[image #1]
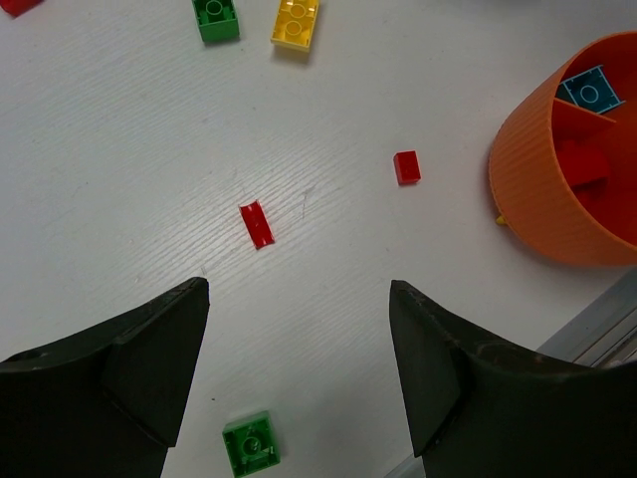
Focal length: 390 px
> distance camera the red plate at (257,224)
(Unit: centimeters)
Roughly 29.6 cm.
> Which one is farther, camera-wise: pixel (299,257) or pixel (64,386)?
My answer is pixel (299,257).
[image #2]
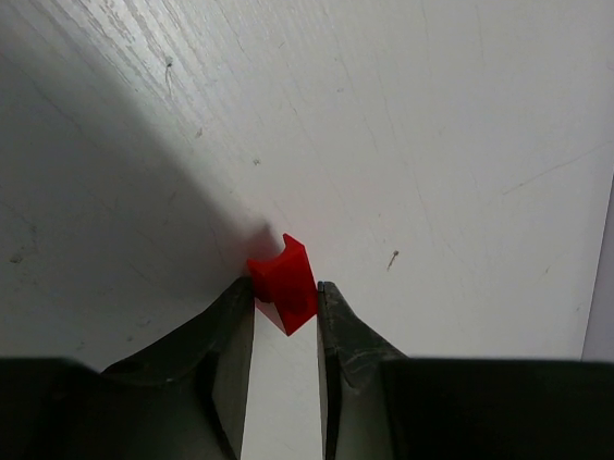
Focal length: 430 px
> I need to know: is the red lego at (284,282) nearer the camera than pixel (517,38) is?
Yes
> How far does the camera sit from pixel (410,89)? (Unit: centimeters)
Depth: 14.8 cm.
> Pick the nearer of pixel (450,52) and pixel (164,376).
Looks like pixel (164,376).
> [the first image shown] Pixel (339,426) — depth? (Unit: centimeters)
28.8 cm, roughly.
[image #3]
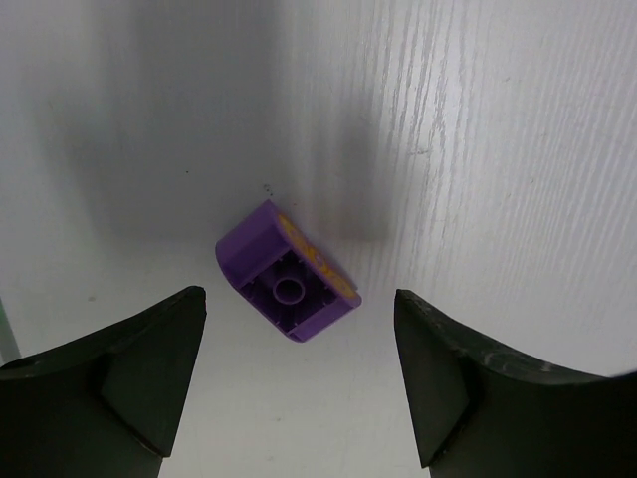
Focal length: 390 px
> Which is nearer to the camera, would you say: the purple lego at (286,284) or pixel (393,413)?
The purple lego at (286,284), I think.
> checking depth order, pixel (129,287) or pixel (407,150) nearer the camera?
Pixel (407,150), by the look of it.
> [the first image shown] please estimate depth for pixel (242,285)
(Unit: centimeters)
Its depth is about 29.8 cm.
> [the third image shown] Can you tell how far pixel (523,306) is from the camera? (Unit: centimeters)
Approximately 19.0 cm.
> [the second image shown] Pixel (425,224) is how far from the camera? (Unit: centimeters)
It's about 19.1 cm away.
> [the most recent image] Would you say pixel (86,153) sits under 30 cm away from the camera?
Yes
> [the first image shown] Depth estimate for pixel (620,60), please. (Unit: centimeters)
Its depth is about 27.4 cm.
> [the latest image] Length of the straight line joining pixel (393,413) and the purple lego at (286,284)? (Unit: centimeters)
Straight line: 11.6 cm.
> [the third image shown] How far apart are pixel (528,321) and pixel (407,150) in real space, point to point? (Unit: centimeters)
I get 10.9 cm.
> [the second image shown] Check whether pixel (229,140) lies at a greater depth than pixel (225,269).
No
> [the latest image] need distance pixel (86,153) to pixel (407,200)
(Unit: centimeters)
The distance is about 13.5 cm.
